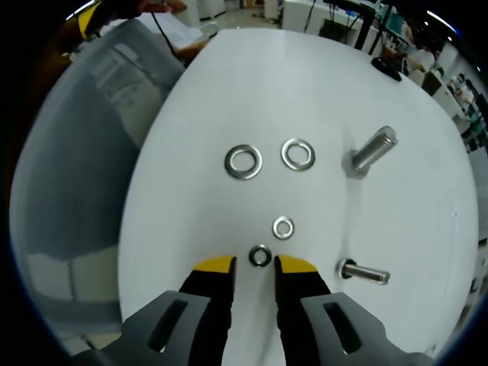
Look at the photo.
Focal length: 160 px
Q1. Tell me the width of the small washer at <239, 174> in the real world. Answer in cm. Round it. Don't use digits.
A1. four centimetres

